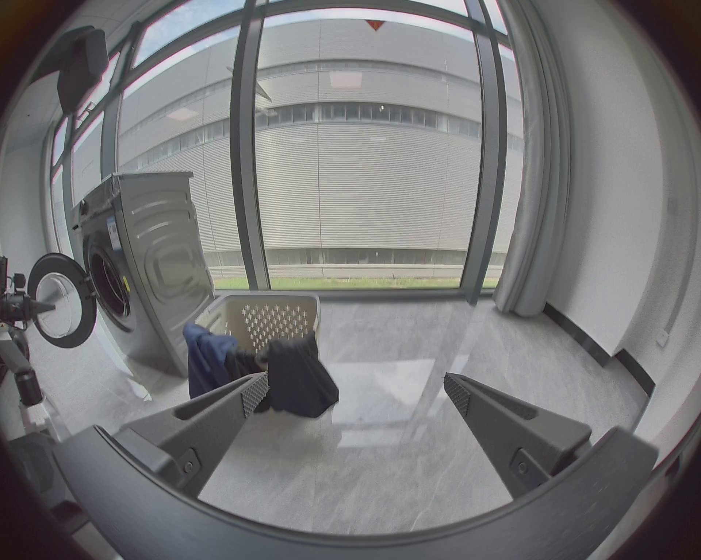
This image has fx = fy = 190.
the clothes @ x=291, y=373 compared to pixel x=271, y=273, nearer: the clothes @ x=291, y=373
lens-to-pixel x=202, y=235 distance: 1.105m
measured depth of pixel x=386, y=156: 0.967m
